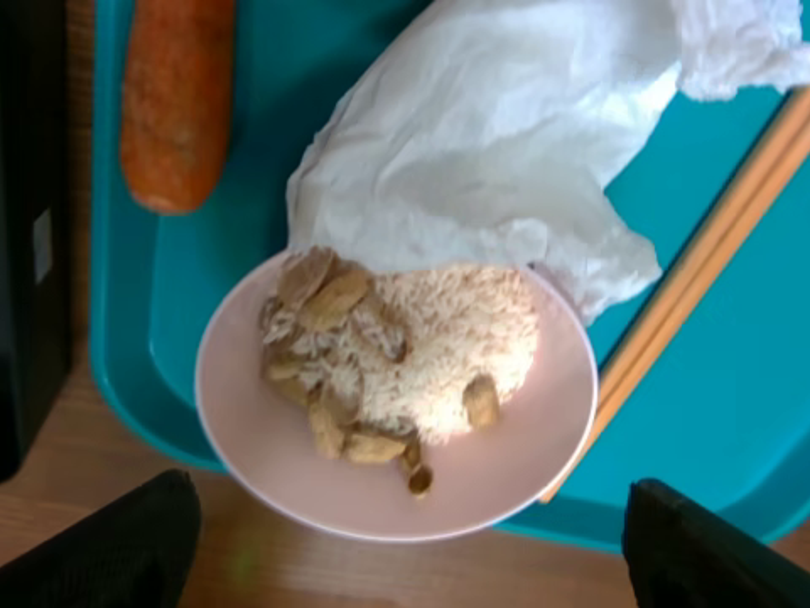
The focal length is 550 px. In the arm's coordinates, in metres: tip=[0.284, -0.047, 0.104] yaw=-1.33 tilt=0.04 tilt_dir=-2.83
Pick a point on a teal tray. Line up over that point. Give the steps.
Teal tray: at (807, 357)
Going straight down, the gripper lands at: (410, 276)
Offset right in the image ≈ 0.155 m
Offset up in the image ≈ -0.043 m
Image right, in the arm's axes = (cos(yaw), sin(yaw)) = (cos(-1.33), sin(-1.33)) = (0.238, -0.971)
Image up, in the arm's axes = (-sin(yaw), cos(yaw)) = (0.971, 0.238)
Move = offset right × image right + offset up × image up = 0.155 × (0.238, -0.971) + (-0.043) × (0.971, 0.238) = (-0.005, -0.161) m
Target = tip + move = (0.284, -0.047) + (-0.005, -0.161) = (0.279, -0.208) m
Length of the move = √((-0.005)² + (-0.161)²) = 0.161 m
Lined up already (within 0.02 m)? 0.161 ≥ 0.02, so no
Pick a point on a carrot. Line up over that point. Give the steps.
Carrot: at (178, 81)
Going straight down, the gripper lands at: (410, 276)
Offset right in the image ≈ -0.060 m
Offset up in the image ≈ 0.059 m
Image right, in the arm's axes = (cos(yaw), sin(yaw)) = (cos(-1.33), sin(-1.33)) = (0.238, -0.971)
Image up, in the arm's axes = (-sin(yaw), cos(yaw)) = (0.971, 0.238)
Move = offset right × image right + offset up × image up = -0.060 × (0.238, -0.971) + 0.059 × (0.971, 0.238) = (0.043, 0.072) m
Target = tip + move = (0.284, -0.047) + (0.043, 0.072) = (0.327, 0.025) m
Length of the move = √(0.043² + 0.072²) = 0.084 m
Lined up already (within 0.02 m)? 0.084 ≥ 0.02, so no
